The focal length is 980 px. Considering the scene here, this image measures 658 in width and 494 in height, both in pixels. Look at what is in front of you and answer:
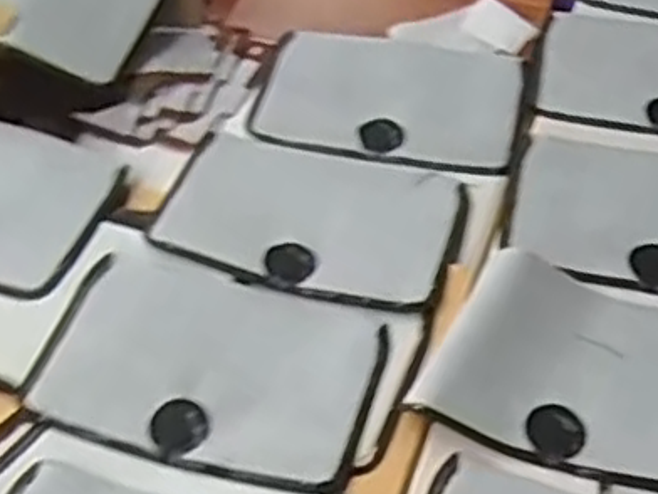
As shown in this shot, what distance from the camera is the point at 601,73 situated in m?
0.821

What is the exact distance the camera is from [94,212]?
0.737 m

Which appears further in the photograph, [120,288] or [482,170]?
[482,170]

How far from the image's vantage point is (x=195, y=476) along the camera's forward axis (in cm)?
60.7

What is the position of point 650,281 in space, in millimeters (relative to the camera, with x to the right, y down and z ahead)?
(225, 24, 683)

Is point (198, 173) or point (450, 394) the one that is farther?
point (198, 173)

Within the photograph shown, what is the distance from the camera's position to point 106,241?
2.350 feet

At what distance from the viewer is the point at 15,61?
77.4 centimetres

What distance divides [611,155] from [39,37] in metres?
0.453

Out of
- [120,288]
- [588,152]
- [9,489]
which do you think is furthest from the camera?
[588,152]

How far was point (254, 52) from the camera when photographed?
2.793 feet

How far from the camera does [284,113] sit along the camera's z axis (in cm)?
80.8

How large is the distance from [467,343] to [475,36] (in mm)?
325

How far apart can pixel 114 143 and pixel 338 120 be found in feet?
0.592

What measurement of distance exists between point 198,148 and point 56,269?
6.15 inches

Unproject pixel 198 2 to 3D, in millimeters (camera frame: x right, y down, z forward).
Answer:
(-113, -213, 863)

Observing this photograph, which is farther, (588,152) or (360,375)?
(588,152)

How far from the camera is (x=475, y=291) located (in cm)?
67.2

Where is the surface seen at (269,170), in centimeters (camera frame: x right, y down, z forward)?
(-4.6, -5.9, 75.6)

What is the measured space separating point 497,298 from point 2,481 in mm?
339

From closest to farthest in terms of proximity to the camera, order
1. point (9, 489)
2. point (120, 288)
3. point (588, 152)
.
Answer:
point (9, 489) < point (120, 288) < point (588, 152)

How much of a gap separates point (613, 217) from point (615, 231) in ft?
0.040

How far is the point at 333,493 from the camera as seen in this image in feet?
1.954
